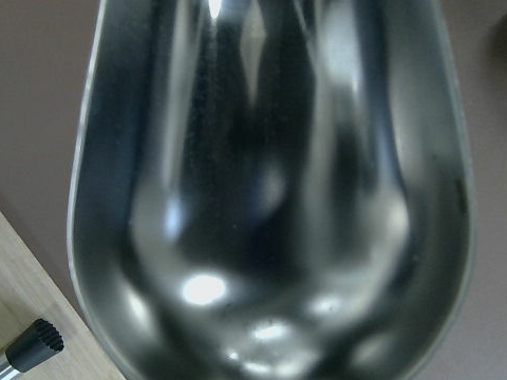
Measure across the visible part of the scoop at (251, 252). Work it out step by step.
Real size ≈ 16.2 cm
Edges: (69, 252), (470, 252)
Size in the image = 470 − 69 = 401 px
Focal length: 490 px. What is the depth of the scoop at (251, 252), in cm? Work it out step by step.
Distance = focal length × real size ÷ size in the image = 490 × 16.2 ÷ 401 = 19.8 cm
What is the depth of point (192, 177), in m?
0.193
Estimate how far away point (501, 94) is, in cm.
40.3
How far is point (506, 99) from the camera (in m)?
0.403
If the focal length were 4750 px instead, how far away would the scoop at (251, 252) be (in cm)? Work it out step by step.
Distance = focal length × real size ÷ size in the image = 4750 × 16.2 ÷ 401 = 191.9 cm
